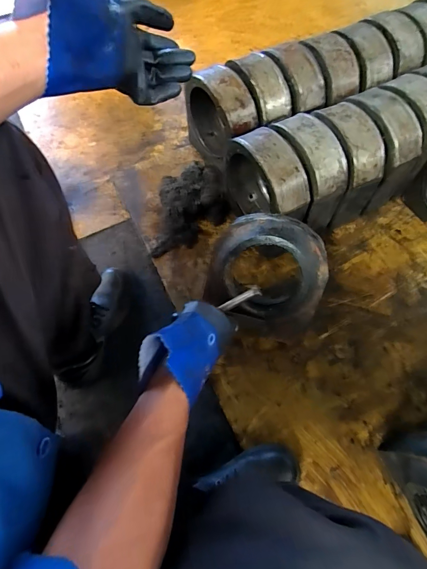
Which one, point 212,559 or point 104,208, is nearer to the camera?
point 212,559

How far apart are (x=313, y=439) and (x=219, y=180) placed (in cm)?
64.0

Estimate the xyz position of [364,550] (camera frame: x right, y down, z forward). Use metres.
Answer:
(0.096, 0.169, 0.207)

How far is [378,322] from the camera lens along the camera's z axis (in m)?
0.756

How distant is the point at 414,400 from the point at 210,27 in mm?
1446

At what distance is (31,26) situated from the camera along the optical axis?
0.342 m

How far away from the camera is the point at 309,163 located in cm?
67.0

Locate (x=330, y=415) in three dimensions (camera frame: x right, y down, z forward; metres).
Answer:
(0.241, 0.269, 0.672)

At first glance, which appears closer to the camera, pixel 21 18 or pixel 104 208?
pixel 21 18

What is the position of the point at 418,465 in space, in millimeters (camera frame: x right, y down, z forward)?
(319, 281, 508)

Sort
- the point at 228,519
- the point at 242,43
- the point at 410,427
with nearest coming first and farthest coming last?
the point at 228,519 → the point at 410,427 → the point at 242,43

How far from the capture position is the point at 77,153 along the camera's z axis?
3.374ft

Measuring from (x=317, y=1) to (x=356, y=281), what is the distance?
1.279 meters

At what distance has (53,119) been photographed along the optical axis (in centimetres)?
108.0

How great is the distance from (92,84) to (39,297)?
26.4cm

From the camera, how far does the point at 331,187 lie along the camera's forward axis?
69.4 cm

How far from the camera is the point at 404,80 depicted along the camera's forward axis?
0.765 meters

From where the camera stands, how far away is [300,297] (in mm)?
617

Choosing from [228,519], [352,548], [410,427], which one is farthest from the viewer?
[410,427]

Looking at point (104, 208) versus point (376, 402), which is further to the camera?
point (104, 208)

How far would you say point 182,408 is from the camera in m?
0.334

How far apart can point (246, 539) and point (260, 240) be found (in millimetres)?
444

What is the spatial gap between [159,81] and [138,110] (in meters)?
0.693
